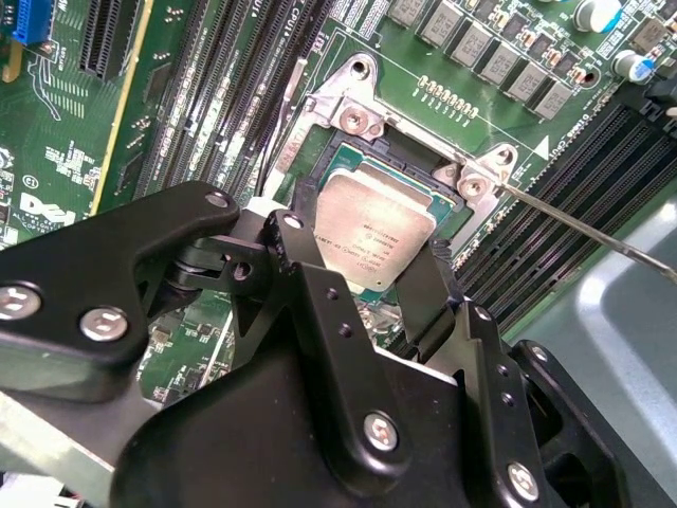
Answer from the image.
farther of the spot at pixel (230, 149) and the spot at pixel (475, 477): The spot at pixel (230, 149).
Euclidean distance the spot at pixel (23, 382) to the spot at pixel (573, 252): 17.0 cm.
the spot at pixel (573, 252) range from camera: 16.0 cm.
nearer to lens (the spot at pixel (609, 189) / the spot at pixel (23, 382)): The spot at pixel (23, 382).
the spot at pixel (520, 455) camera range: 7.5 cm.
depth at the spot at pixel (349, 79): 12.5 cm.
